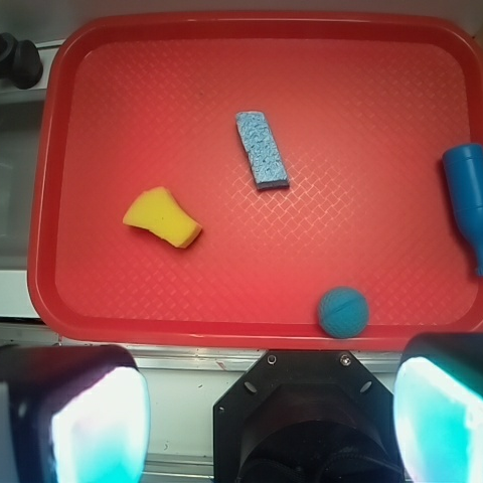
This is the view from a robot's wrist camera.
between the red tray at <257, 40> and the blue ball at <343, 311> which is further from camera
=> the red tray
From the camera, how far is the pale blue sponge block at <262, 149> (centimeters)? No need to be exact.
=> 28 cm
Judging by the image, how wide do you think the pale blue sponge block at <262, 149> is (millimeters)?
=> 26 mm
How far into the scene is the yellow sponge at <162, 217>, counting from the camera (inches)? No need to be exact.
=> 11 in
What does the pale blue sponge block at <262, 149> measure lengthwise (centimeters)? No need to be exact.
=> 7 cm
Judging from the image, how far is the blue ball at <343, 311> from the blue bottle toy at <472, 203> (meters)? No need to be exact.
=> 0.14 m
